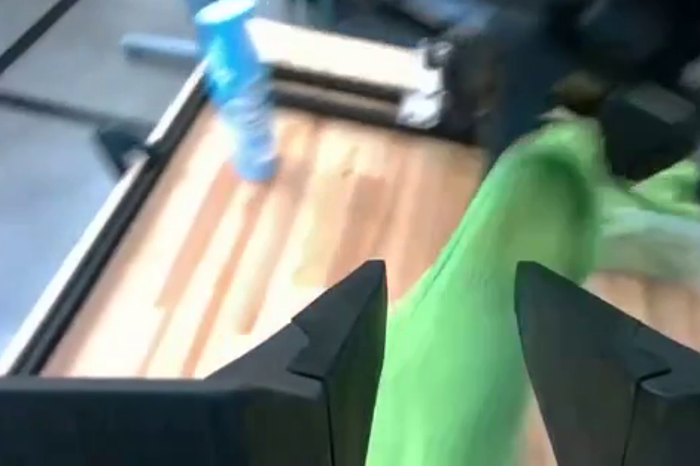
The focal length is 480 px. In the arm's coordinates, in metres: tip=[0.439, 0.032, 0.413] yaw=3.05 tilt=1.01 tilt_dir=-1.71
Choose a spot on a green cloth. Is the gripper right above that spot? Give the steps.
Green cloth: pixel (492, 301)
Spot straight below the gripper: below the picture
Offset right in the picture ~ 0.017 m
Offset up in the picture ~ 0.014 m
Picture right, in the arm's axes = (cos(yaw), sin(yaw)) = (cos(3.05), sin(3.05)) = (-0.996, 0.091)
Picture up, in the arm's axes = (-sin(yaw), cos(yaw)) = (-0.091, -0.996)
Move = offset right * picture right + offset up * picture up = 0.017 * (-0.996, 0.091) + 0.014 * (-0.091, -0.996) = (-0.018, -0.012) m
New position = tip + move = (0.439, 0.032) + (-0.018, -0.012) = (0.421, 0.020) m
Distance to move = sqrt((-0.018)**2 + (-0.012)**2) = 0.022 m
Lined up (within 0.02 m)? 0.022 >= 0.02, so no
